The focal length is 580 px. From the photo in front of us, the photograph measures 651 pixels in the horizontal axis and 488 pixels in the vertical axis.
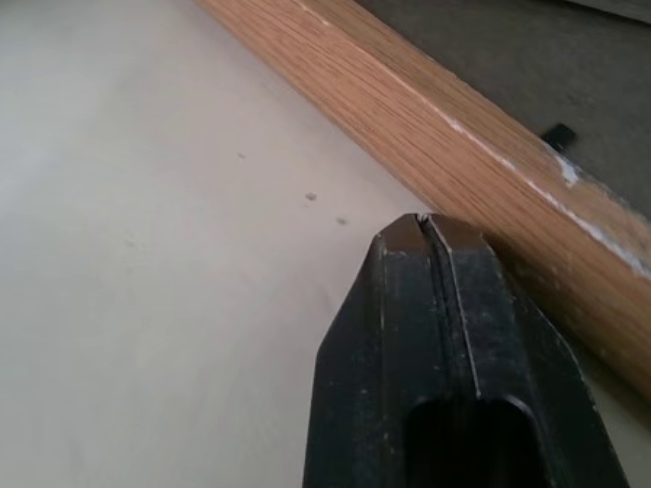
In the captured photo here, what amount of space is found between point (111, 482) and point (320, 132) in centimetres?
7.3

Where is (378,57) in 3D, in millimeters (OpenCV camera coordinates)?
(9, -31, 94)

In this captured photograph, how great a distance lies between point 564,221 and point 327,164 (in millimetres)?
52

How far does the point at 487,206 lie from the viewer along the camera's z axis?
0.294 ft

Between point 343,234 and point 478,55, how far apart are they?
0.04m

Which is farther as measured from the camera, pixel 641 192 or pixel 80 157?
pixel 80 157

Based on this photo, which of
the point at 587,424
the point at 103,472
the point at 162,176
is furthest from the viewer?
the point at 162,176

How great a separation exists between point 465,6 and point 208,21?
62mm

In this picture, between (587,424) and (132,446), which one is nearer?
(587,424)

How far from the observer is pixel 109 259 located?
10.2 cm

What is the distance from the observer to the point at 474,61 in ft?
0.33

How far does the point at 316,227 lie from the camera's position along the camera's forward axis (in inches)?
4.27

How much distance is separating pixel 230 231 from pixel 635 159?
0.234 feet

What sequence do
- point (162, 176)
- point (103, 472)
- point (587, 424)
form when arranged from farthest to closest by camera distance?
point (162, 176), point (103, 472), point (587, 424)

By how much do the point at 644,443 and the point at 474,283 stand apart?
0.05 m

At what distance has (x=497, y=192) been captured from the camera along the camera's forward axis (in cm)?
8.6

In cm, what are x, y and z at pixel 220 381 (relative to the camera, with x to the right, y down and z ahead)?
(-1.6, 2.1, 9.1)

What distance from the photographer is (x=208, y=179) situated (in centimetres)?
11.3

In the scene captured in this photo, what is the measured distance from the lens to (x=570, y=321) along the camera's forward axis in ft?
0.29

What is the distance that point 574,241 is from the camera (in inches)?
3.10

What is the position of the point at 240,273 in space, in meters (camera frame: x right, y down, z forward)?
(-0.014, 0.005, 0.102)

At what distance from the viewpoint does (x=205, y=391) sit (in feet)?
0.30

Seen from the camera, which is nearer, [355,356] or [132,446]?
[355,356]
